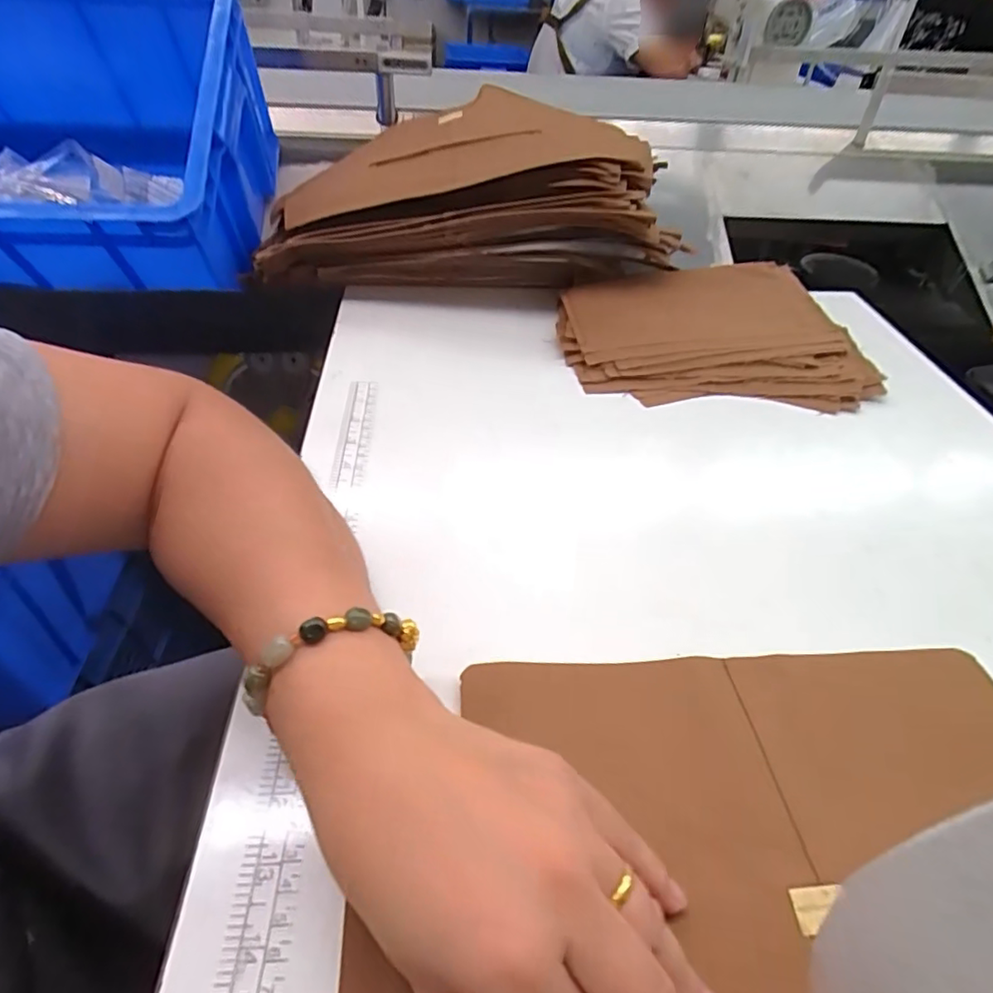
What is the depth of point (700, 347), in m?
0.481
